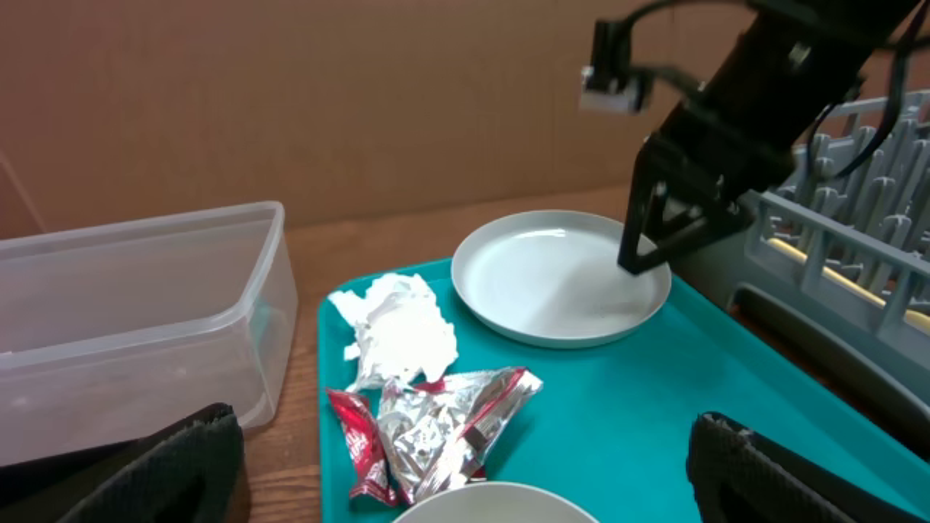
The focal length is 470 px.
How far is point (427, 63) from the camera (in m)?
0.54
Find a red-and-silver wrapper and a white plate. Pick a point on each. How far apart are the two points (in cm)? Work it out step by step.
Red-and-silver wrapper: at (443, 420), depth ≈ 27.4 cm
White plate: at (544, 285), depth ≈ 43.6 cm
Gap across the image ≈ 11.0 cm
Depth gap = 43.6 − 27.4 = 16.2 cm
Straight-line distance = √(gap across the image² + depth gap²) = √(11.0² + 16.2²) = 19.6 cm
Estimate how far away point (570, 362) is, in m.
0.35
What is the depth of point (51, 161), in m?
0.55
